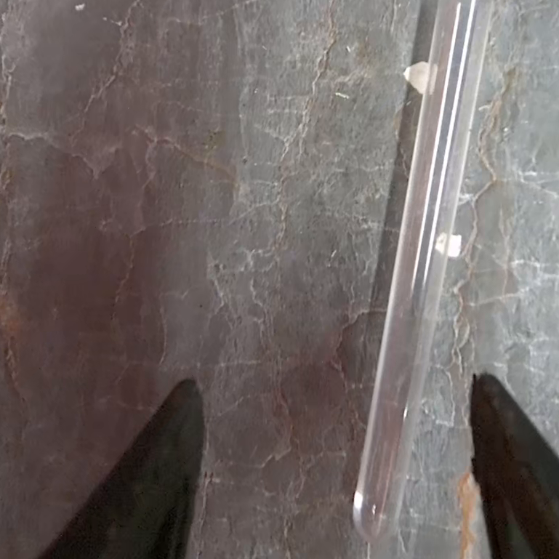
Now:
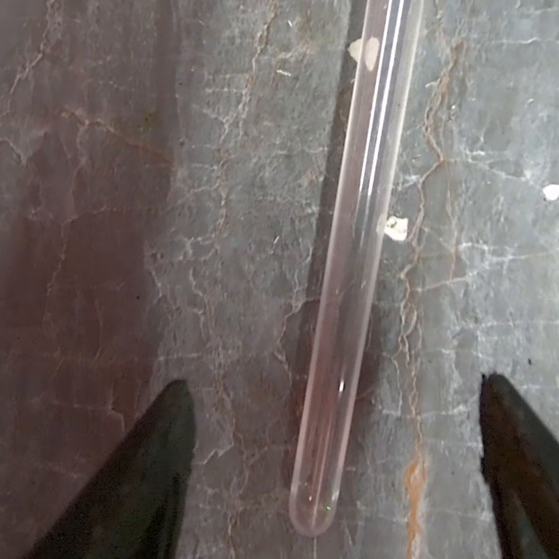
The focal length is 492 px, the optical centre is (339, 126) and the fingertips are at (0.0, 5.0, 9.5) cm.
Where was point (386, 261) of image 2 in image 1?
[438, 276]
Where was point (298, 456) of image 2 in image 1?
[363, 463]
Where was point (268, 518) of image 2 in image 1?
[323, 522]
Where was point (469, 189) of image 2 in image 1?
[521, 208]
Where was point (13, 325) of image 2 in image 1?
[82, 329]
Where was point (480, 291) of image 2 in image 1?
[532, 306]
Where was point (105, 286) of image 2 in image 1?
[170, 294]
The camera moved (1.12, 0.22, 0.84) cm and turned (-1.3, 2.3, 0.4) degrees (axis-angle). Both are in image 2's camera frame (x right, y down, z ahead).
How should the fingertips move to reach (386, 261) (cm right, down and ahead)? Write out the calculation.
Match in image 1: (438, 276)
Lens distortion: small
Corrected for the turn = (438, 276) rotated by (1.3, -2.3, -0.4) degrees = (418, 262)
Shift in x = 418 - 386 = 32 px
Pixels from centre = 418 - 339 = 79 px
Depth = (focal length * move right - pixels from centre * move ahead) / shift = (492 * 1.12 - 79 * 0.84) / 32 = (551.04 - 66.36) / 32 = 484.68 / 32 = 15.1 cm
Right of the camera: about 1.5 cm
Down from the camera: about 3.9 cm
Offset = (right, down, depth) - fingertips = (1.5, 3.9, 15.1) - (0.0, 5.0, 9.5) = (1.5, -1.1, 5.6) cm
Would closing now pinch that exact spot? no
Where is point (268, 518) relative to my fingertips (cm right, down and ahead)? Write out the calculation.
Match in image 1: (323, 522)
Lens distortion: small
Corrected for the turn = (323, 522) rotated by (1.3, -2.3, -0.4) degrees = (306, 505)
Shift in x = 306 - 268 = 38 px
Pixels from centre = 306 - 339 = -33 px
Depth = (focal length * move right - pixels from centre * move ahead) / shift = (492 * 1.12 - (-33) * 0.84) / 38 = (551.04 - (-27.72)) / 38 = 578.76 / 38 = 15.2 cm
Right of the camera: about -2.2 cm
Down from the camera: about 11.4 cm
Offset = (right, down, depth) - fingertips = (-2.2, 11.4, 15.2) - (0.0, 5.0, 9.5) = (-2.2, 6.4, 5.7) cm
Would closing now pinch that exact spot? no
